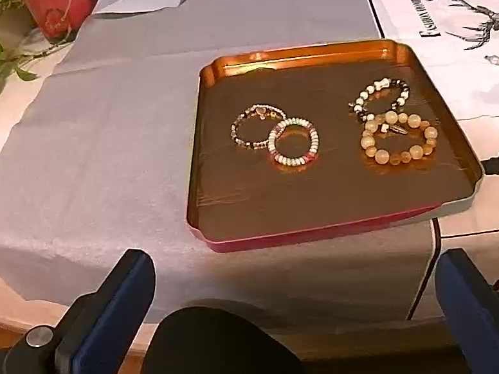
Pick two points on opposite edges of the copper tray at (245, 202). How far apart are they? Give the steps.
Real span ≈ 26.0 cm
Edge pixels: (192, 159), (456, 122)
Apparent span = √((456 − 192)² + (159 − 122)²) = 267 px
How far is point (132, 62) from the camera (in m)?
0.53
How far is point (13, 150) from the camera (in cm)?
42.2
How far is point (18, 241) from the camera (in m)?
0.32
